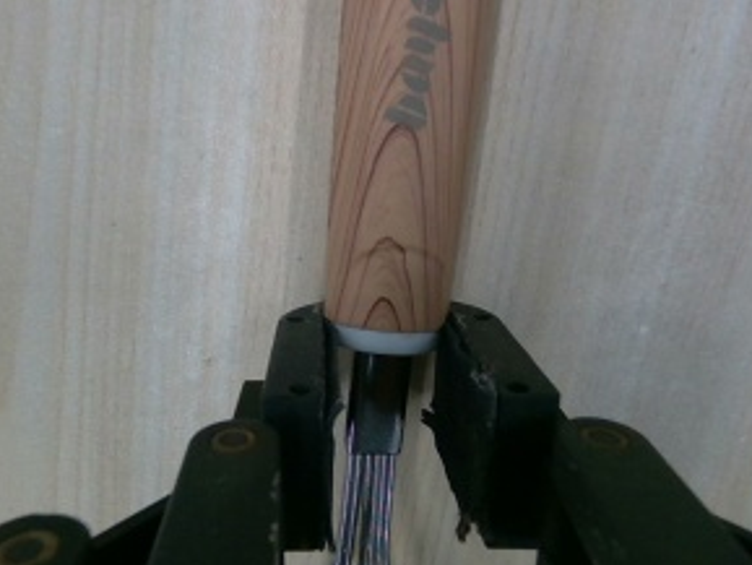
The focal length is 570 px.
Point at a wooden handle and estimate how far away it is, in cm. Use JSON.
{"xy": [412, 45], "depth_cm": 7.4}
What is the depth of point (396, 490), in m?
0.114
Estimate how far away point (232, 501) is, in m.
0.061
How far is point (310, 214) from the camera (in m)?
0.109
